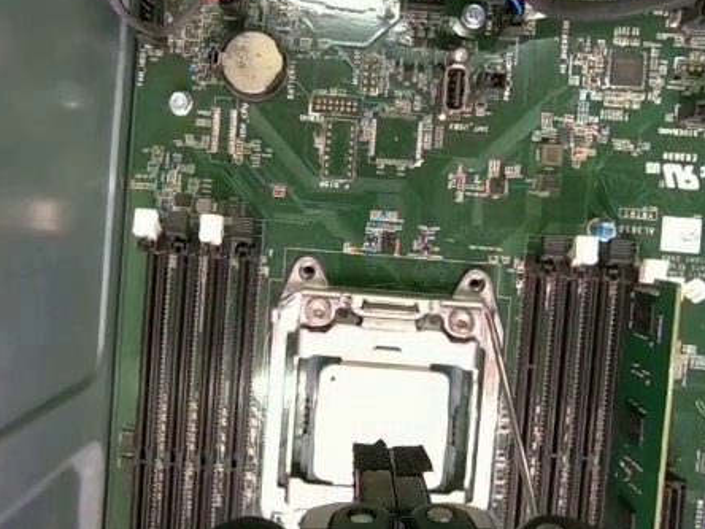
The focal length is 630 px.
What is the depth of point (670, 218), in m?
0.206
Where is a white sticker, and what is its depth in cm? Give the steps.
Location: (680, 232)
Opposite edges: (661, 235), (701, 235)
Size in pixels = 701 - 661 = 40 px
Physical size ≈ 1.3 cm
Depth = focal length · physical size / size in pixels = 630 · 1.3 / 40 = 20.5 cm
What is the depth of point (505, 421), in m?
0.208
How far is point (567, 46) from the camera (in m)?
0.206
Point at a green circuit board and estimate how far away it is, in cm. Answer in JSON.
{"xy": [348, 170], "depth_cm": 20.8}
